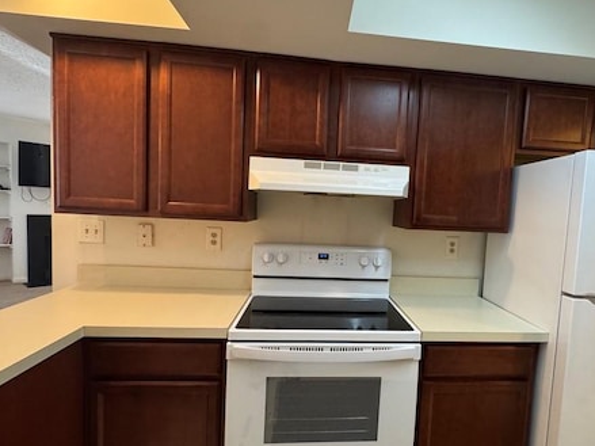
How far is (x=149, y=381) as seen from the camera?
155 centimetres

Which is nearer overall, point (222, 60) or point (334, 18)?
point (334, 18)

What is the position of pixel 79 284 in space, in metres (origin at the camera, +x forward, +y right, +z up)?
(2.17, -1.10, -0.32)

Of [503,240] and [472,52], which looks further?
[503,240]

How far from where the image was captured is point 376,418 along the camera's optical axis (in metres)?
1.50

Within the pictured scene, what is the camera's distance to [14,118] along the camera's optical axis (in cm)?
604

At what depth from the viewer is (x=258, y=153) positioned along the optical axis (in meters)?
1.81

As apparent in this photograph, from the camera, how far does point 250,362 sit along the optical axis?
1484 mm

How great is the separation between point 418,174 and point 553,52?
0.73 metres

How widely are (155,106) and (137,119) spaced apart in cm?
9

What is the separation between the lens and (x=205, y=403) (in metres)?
1.54

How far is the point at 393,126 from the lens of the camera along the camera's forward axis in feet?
5.95

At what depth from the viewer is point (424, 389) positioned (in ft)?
4.98

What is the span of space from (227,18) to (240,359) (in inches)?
49.2

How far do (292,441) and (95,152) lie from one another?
1457mm

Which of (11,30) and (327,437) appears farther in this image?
(11,30)

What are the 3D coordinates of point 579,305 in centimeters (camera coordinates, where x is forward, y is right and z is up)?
(131, 104, -31)

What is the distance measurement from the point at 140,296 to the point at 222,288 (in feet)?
1.29

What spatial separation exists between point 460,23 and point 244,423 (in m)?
1.74

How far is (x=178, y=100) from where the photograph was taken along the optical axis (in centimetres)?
181

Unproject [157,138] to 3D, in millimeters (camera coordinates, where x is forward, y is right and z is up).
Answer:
(1825, -596, 364)
